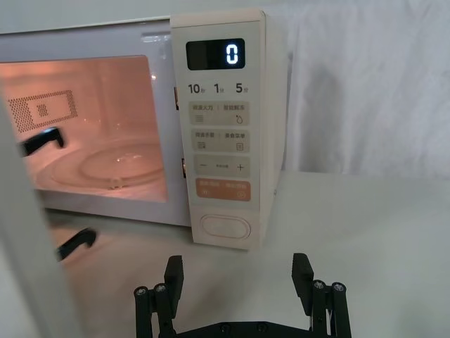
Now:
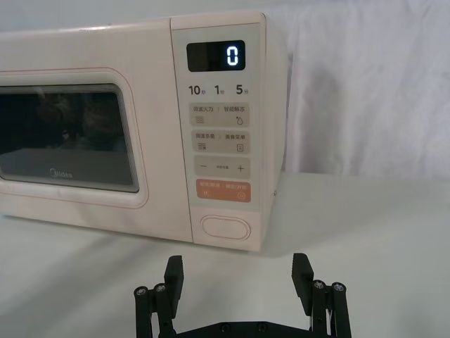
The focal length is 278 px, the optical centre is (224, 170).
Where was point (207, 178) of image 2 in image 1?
[206, 177]
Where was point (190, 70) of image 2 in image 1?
[189, 68]
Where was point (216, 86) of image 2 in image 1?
[216, 85]
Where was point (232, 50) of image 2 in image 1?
[231, 48]
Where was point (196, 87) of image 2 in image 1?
[196, 86]
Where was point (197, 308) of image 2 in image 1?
[197, 308]
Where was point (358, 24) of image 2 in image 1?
[358, 22]
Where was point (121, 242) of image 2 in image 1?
[121, 241]
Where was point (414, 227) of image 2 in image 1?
[414, 226]
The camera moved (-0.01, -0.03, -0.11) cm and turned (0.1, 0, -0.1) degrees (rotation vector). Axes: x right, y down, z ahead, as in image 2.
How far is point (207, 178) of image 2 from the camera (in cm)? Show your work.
Same point in image 1: (206, 177)
Lens distortion: small
With the camera's turn undone = (206, 177) rotated by (-0.1, 0, 0.1) degrees = (206, 177)
Parallax in x = 206 - 207 = -1 px, too small to triangulate
Depth by eye ~ 29.0 cm
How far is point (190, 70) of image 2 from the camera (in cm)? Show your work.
Same point in image 1: (189, 68)
Lens distortion: small
With the camera's turn undone = (189, 68) rotated by (-0.1, 0, 0.1) degrees = (189, 68)
Parallax in y = 68 - 70 = -2 px, too small to triangulate
Depth by eye ~ 25.0 cm
